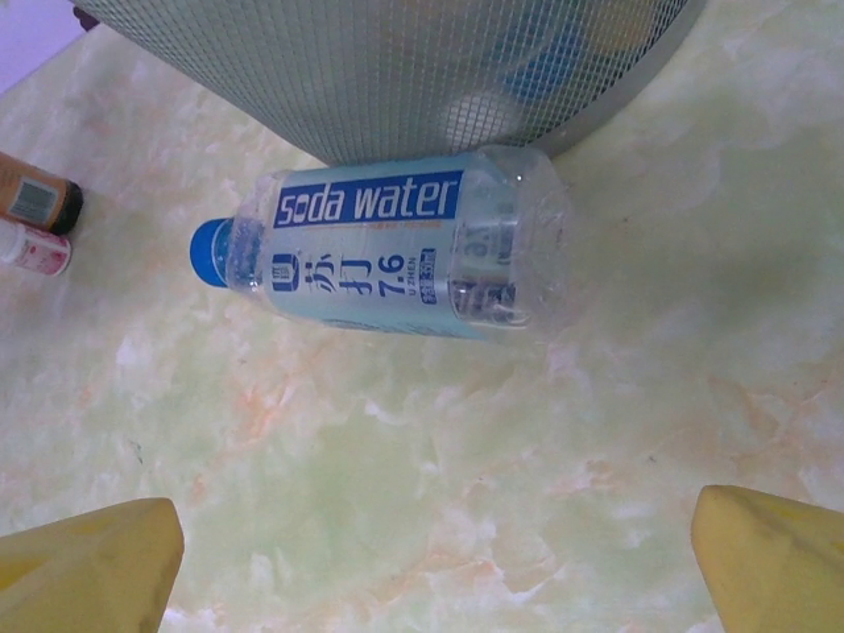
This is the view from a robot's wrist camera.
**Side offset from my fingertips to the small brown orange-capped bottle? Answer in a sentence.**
I'd say 26.5 cm to the left.

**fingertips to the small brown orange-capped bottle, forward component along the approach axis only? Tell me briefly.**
Still 28.1 cm.

